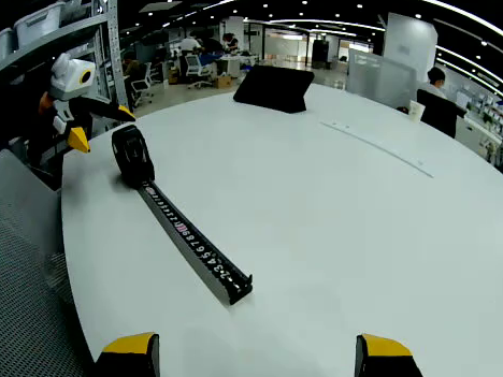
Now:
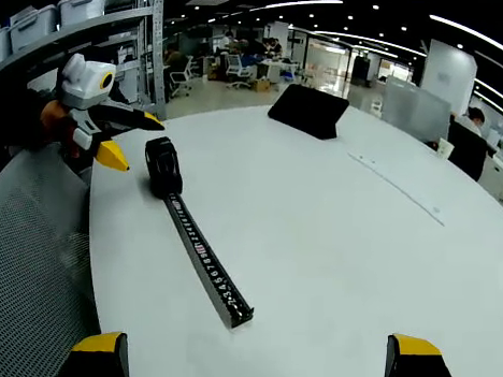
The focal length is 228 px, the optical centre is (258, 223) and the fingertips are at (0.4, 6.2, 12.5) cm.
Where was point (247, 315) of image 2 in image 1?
[245, 286]
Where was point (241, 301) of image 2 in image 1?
[236, 272]
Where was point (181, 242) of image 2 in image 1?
[159, 224]
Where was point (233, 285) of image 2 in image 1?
[224, 256]
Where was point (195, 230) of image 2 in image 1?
[173, 210]
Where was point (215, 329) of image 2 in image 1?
[210, 307]
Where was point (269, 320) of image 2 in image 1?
[270, 289]
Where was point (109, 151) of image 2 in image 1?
[76, 137]
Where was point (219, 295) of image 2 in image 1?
[210, 271]
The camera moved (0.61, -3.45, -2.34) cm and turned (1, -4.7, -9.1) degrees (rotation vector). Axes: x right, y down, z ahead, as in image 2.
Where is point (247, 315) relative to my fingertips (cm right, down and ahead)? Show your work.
Match in image 1: (245, 286)
Lens distortion: too large to triangulate
Depth ≈ 20.9 cm
Right of the camera ≈ -1.1 cm
Down from the camera ≈ 8.9 cm
From the fingertips = (right, down, depth) - fingertips = (-1.1, 8.9, 20.9) - (0.4, 6.2, 12.5) = (-1.5, 2.7, 8.4) cm
Between the fingers? no
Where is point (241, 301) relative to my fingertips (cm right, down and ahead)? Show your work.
Match in image 1: (236, 272)
Lens distortion: too large to triangulate
Depth ≈ 21.7 cm
Right of the camera ≈ -1.7 cm
Down from the camera ≈ 7.7 cm
From the fingertips = (right, down, depth) - fingertips = (-1.7, 7.7, 21.7) - (0.4, 6.2, 12.5) = (-2.1, 1.5, 9.2) cm
Between the fingers? no
